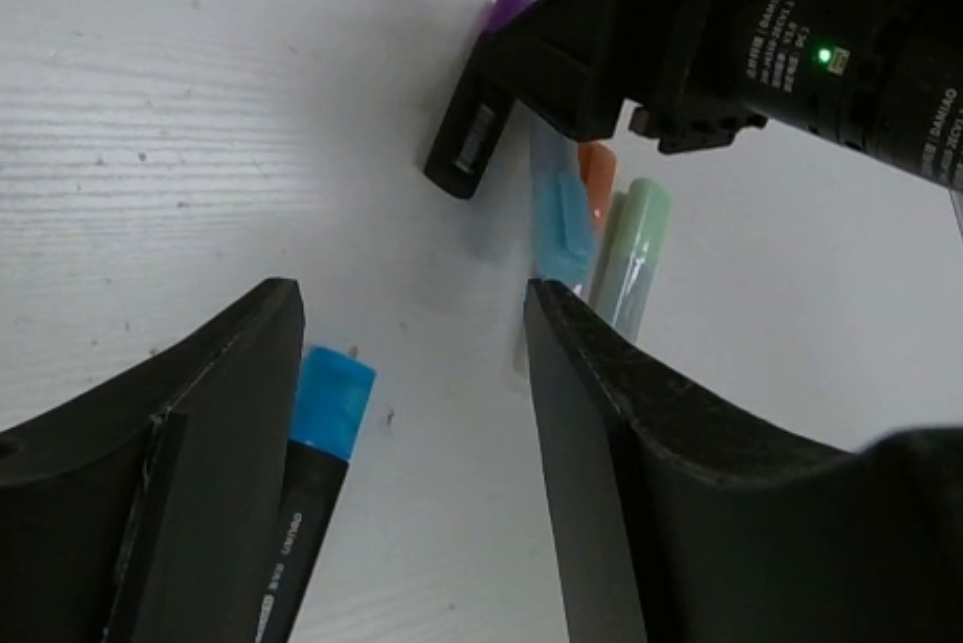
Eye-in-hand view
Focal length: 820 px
- Need depth of the blue cap @ (333,380) from the camera. (in cm) Just the number.
= 27
- Is the target, the blue cap @ (333,380), left or right of where the fingers are?
= left
